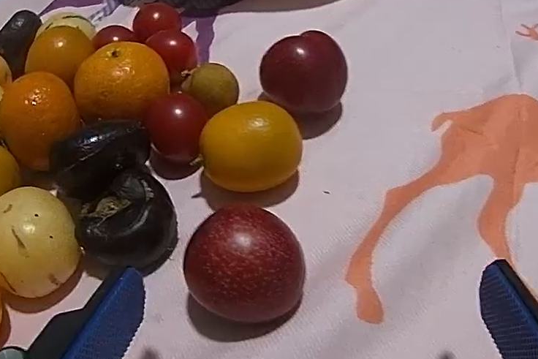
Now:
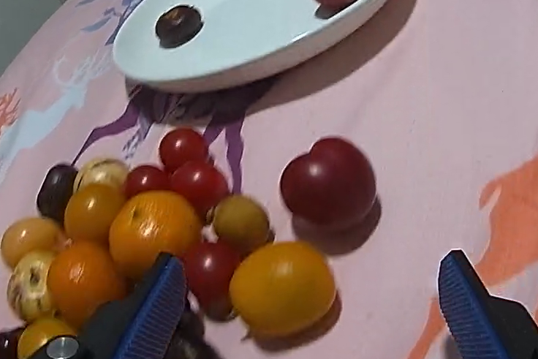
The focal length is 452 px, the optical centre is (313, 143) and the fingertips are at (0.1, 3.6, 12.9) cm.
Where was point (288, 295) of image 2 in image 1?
[264, 144]
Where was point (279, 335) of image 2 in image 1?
[239, 191]
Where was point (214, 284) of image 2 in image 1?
[182, 131]
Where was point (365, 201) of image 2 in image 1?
[334, 96]
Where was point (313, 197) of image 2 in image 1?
[295, 73]
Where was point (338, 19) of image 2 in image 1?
out of view
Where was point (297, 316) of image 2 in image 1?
[262, 173]
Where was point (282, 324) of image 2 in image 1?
[245, 180]
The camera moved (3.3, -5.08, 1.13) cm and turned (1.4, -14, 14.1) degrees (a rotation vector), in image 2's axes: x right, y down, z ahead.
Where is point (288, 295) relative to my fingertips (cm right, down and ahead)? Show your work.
Match in image 1: (264, 144)
Lens distortion: small
Corrected for the turn = (264, 144) rotated by (-1.4, 14, -14.1) degrees = (377, 153)
Disparity in y = 153 - 295 = -142 px
Pixels from centre = 153 - 143 = 10 px
Depth = (focal length * move down - pixels from centre * move ahead) / disparity = (452 * (-5.08) - 10 * 1.13) / (-142) = (-2296.16 - 11.3) / (-142) = -2307.46 / (-142) = 16.2 cm
Right of the camera ~ -0.9 cm
Down from the camera ~ 5.7 cm
From the fingertips = (right, down, depth) - fingertips = (-0.9, 5.7, 16.2) - (0.1, 3.6, 12.9) = (-1.0, 2.1, 3.3) cm
Between the fingers? no
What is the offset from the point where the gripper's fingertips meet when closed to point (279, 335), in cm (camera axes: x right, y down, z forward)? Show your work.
Match in image 1: (239, 191)
Lens distortion: too large to triangulate
Estimated depth ~ 16.4 cm
Right of the camera ~ -1.3 cm
Down from the camera ~ 7.5 cm
From the fingertips = (right, down, depth) - fingertips = (-1.3, 7.5, 16.4) - (0.1, 3.6, 12.9) = (-1.4, 3.9, 3.5) cm
Between the fingers? no
